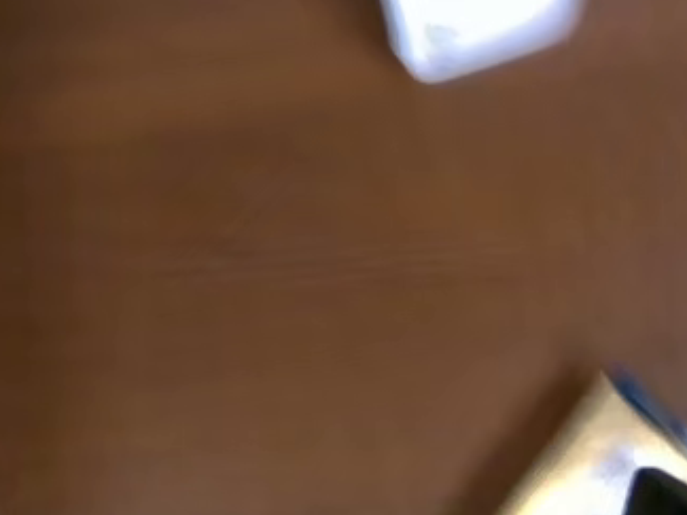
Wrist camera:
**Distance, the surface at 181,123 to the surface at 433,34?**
about 153 mm

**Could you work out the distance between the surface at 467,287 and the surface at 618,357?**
about 83 mm

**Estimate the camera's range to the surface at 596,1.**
about 385 mm

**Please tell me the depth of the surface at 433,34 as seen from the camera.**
about 350 mm

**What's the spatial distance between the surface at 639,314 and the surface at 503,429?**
about 91 mm

